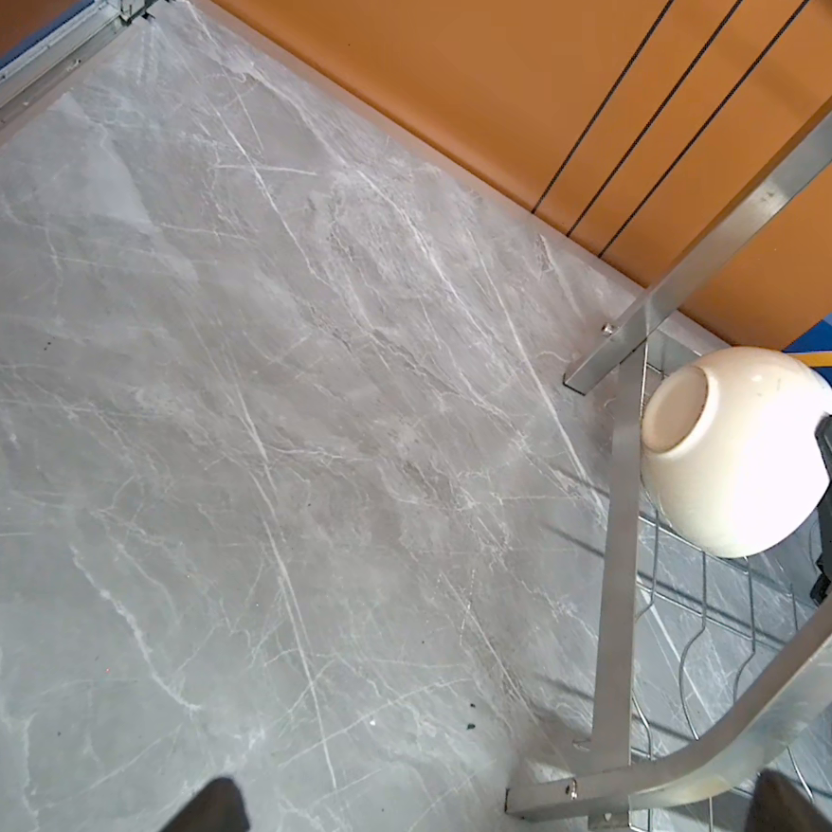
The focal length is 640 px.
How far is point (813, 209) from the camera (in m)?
0.516
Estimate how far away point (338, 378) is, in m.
0.369
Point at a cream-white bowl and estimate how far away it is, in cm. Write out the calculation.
Location: (732, 464)
Edge pixels: (641, 435), (823, 466)
Apparent span = √((823 - 641)² + (466 - 435)²) = 185 px
True span ≈ 9.6 cm
Distance from the camera = focal length · true span / apparent span = 640 · 9.6 / 185 = 33.2 cm
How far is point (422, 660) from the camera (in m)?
0.319
